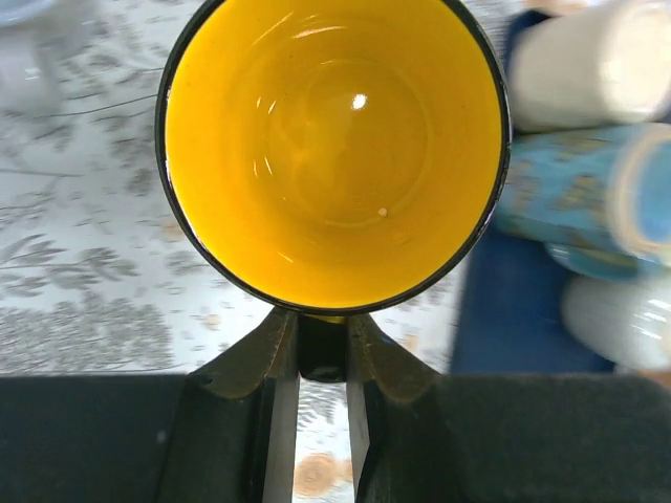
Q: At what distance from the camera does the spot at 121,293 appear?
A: 25.4 centimetres.
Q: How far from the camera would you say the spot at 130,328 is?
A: 26.0 centimetres.
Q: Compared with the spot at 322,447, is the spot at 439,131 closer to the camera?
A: Yep.
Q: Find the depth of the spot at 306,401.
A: 31.7 centimetres.
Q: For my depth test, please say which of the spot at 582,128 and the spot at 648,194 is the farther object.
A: The spot at 582,128.
